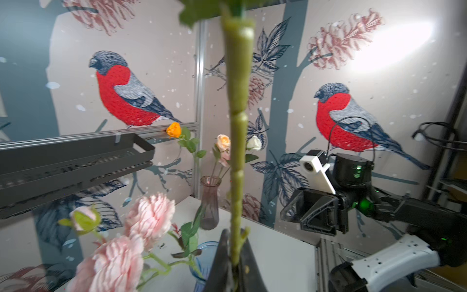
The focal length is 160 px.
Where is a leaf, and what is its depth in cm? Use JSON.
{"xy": [265, 166], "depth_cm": 82.9}
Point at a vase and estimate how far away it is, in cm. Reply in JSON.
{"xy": [210, 181], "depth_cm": 75.4}
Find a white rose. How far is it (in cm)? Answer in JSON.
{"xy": [253, 145], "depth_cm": 61.6}
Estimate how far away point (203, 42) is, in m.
0.87
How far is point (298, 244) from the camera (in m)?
0.73
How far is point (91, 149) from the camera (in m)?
0.49
